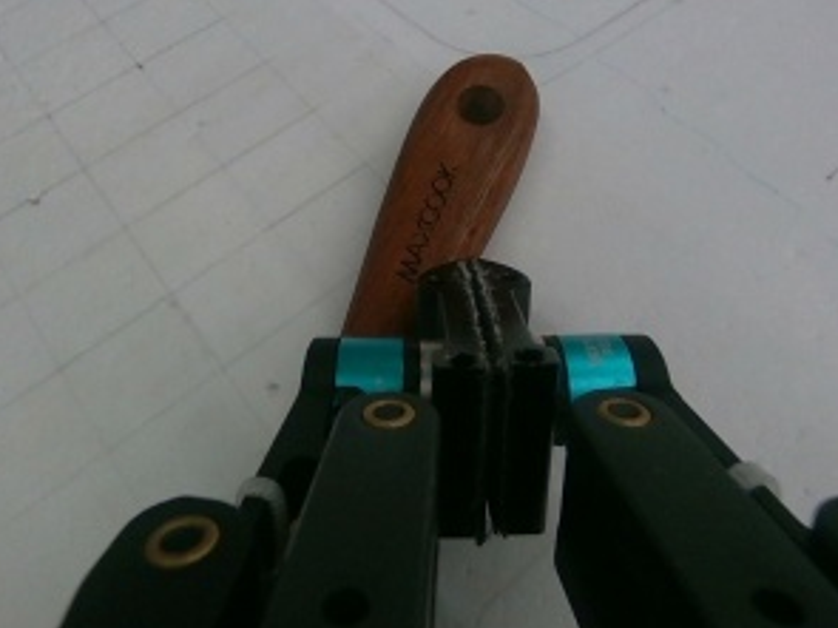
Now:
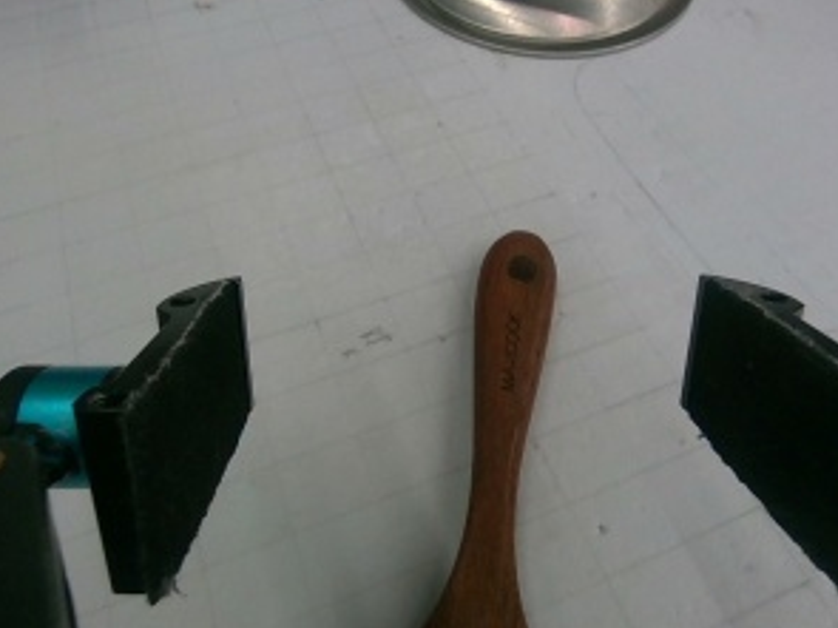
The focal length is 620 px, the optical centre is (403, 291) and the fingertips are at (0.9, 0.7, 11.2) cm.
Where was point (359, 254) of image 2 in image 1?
out of view
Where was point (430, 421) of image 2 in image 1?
[15, 318]
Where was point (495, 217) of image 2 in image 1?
[106, 27]
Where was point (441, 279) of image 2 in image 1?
[31, 125]
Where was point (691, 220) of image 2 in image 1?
out of view
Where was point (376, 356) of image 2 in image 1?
out of view
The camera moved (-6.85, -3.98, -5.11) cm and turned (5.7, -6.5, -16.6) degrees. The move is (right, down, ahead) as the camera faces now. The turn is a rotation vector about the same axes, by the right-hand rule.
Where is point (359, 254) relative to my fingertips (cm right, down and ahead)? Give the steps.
In image 1: out of view, so can't triangulate
Depth by eye ≈ 20.8 cm
Right of the camera = (x - centre x) * depth / focal length = (359 - 403) * 20.8 / 620 = -1.5 cm
Down from the camera = (y - centre y) * depth / focal length = (254 - 291) * 20.8 / 620 = -1.2 cm
From the fingertips = (right, down, depth) - fingertips = (-1.5, -1.2, 20.8) - (0.9, 0.7, 11.2) = (-2.4, -1.9, 9.6) cm
Between the fingers? no
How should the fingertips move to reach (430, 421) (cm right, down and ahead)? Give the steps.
In image 1: (15, 318)
Lens distortion: small
With the camera's turn undone = (15, 318) rotated by (-5.7, 6.5, 16.6) degrees = (105, 280)
Parallax in x = 105 - 430 = -325 px
Pixels from centre = 105 - 403 = -298 px
Depth = (focal length * move right - pixels from centre * move ahead) / parallax = (620 * (-6.85) - (-298) * (-5.11)) / (-325) = (-4247 - 1522.78) / (-325) = -5769.78 / (-325) = 17.8 cm
Right of the camera = (x - centre x) * depth / focal length = (430 - 403) * 17.8 / 620 = 0.8 cm
Down from the camera = (y - centre y) * depth / focal length = (421 - 291) * 17.8 / 620 = 3.7 cm
From the fingertips = (right, down, depth) - fingertips = (0.8, 3.7, 17.8) - (0.9, 0.7, 11.2) = (-0.1, 3.0, 6.6) cm
Between the fingers? no
